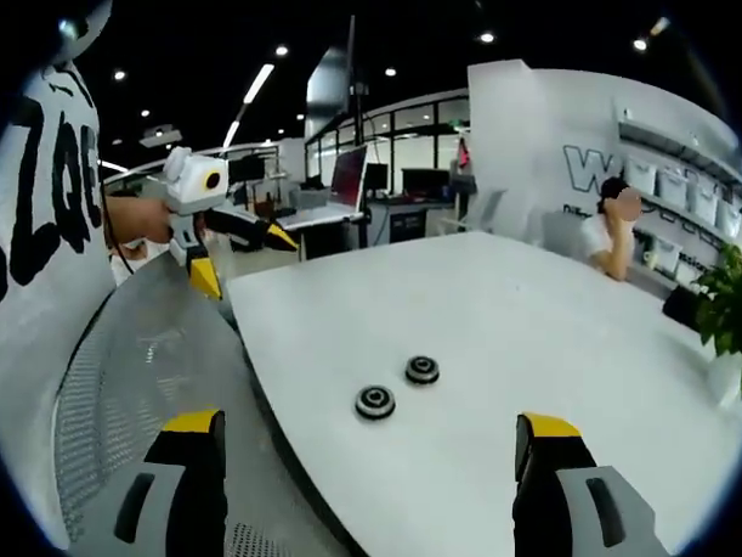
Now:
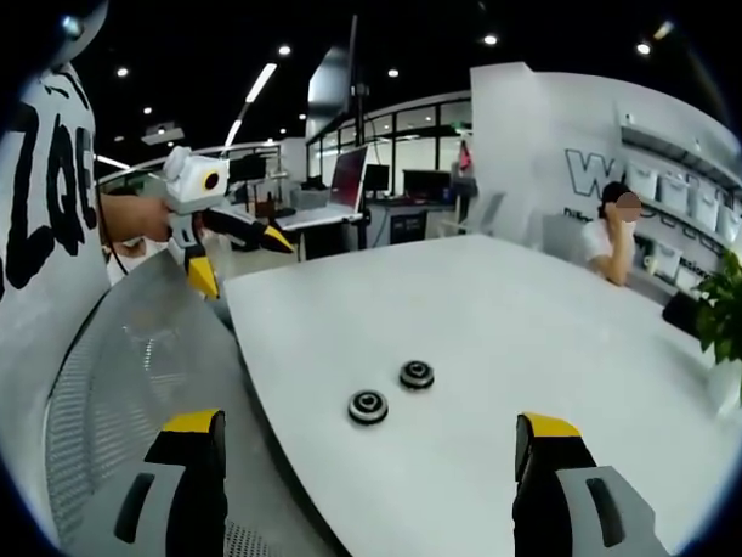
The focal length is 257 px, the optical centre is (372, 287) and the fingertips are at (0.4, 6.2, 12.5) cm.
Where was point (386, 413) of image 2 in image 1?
[393, 409]
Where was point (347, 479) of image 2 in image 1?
[356, 475]
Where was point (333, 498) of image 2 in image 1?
[342, 494]
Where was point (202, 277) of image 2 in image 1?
[204, 279]
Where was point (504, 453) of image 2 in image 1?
[505, 451]
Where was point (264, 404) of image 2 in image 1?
[270, 402]
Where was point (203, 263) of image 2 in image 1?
[205, 263]
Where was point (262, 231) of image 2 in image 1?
[266, 230]
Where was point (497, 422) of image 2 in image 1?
[501, 416]
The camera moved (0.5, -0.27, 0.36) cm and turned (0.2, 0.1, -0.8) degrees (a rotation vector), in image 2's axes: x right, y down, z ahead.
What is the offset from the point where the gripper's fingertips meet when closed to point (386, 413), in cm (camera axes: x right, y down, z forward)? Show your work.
Match in image 1: (393, 409)
Lens distortion: small
Corrected for the turn = (393, 409) rotated by (-0.2, -0.1, 0.8) degrees = (391, 410)
Parallax in x = 391 - 386 = 5 px, too small to triangulate
Estimated depth ≈ 25.4 cm
Right of the camera ≈ 1.5 cm
Down from the camera ≈ 13.7 cm
Offset = (right, down, depth) - fingertips = (1.5, 13.7, 25.4) - (0.4, 6.2, 12.5) = (1.1, 7.5, 12.9) cm
Between the fingers? no
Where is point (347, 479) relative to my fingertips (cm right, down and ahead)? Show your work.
Match in image 1: (356, 475)
Lens distortion: too large to triangulate
Estimated depth ≈ 18.7 cm
Right of the camera ≈ -2.2 cm
Down from the camera ≈ 17.6 cm
Offset = (right, down, depth) - fingertips = (-2.2, 17.6, 18.7) - (0.4, 6.2, 12.5) = (-2.6, 11.4, 6.2) cm
Between the fingers? no
